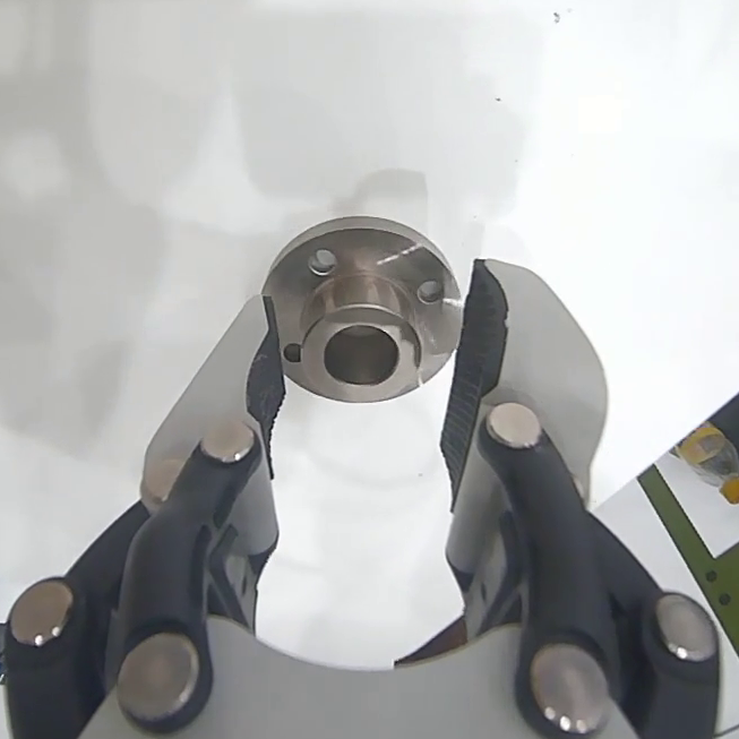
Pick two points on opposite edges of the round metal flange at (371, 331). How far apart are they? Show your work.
Physical span ≈ 4.6 cm
Endpoints: (339, 219), (391, 398)
Apparent span = sqrt((391 - 339)^2 + (398 - 219)^2) = 186 px
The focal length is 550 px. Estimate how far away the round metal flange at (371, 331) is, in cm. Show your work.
Depth = focal length * physical span / apparent span = 550 * 4.6 / 186 = 13.6 cm
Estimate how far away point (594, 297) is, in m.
0.151
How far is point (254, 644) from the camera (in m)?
0.061
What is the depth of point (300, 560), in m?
0.210
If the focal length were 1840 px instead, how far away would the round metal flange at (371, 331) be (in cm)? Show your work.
Depth = focal length * physical span / apparent span = 1840 * 4.6 / 186 = 45.5 cm
